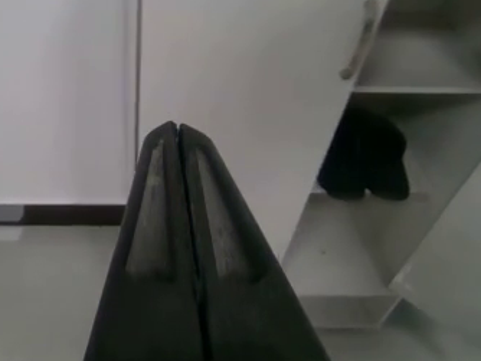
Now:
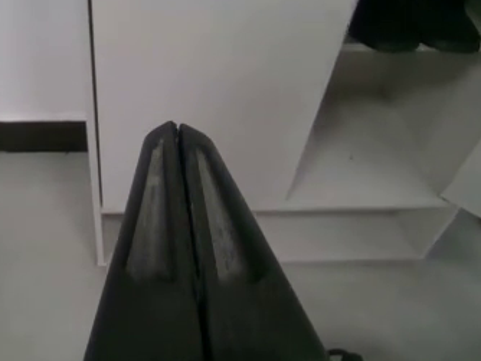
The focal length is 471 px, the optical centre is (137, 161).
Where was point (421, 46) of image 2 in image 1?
[367, 190]
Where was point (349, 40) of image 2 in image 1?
[316, 186]
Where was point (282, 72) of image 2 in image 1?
[266, 221]
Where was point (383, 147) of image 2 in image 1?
[349, 240]
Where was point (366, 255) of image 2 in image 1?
[333, 322]
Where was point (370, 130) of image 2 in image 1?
[340, 224]
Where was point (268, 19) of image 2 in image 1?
[256, 196]
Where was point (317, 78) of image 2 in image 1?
[290, 224]
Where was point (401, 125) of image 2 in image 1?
[364, 221]
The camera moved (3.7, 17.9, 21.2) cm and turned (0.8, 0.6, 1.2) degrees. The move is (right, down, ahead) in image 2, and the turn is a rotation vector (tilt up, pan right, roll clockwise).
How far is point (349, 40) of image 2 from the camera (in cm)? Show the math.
In image 1: (316, 186)
Lens distortion: small
Without the rotation = (316, 186) rotated by (-0.8, -0.6, -1.2) degrees = (311, 189)
Shift in y = 189 - 40 = 149 px
Pixels from centre = 189 - 161 = 28 px
Depth = (focal length × move down - pixels from centre × move ahead) / shift = (471 × 17.9 - 28 × 21.2) / 149 = (8430.9 - 593.6) / 149 = 7837.3 / 149 = 52.6 cm
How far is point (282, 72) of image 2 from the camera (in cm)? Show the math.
In image 1: (266, 221)
Lens distortion: small
Without the rotation = (266, 221) rotated by (-0.8, -0.6, -1.2) degrees = (262, 225)
Shift in y = 225 - 72 = 153 px
Pixels from centre = 225 - 161 = 64 px
Depth = (focal length × move down - pixels from centre × move ahead) / shift = (471 × 17.9 - 64 × 21.2) / 153 = (8430.9 - 1356.8) / 153 = 7074.1 / 153 = 46.2 cm
